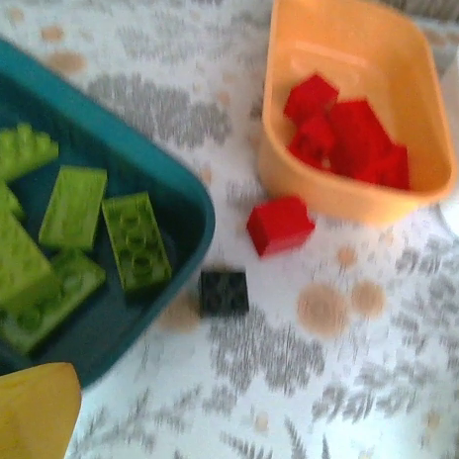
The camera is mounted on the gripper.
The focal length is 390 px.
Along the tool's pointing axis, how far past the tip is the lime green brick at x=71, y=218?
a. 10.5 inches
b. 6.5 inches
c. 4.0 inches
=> b
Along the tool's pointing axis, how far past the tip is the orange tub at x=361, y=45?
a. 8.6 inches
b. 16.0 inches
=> b
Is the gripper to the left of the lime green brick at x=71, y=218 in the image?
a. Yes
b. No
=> b
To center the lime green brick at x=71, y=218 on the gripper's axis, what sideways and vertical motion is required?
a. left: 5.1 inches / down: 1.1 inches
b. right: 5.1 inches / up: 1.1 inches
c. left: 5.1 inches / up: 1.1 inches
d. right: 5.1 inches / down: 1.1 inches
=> a
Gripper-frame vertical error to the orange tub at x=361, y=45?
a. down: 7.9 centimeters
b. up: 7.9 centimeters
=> b
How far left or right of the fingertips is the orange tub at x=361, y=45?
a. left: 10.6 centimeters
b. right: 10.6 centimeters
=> b
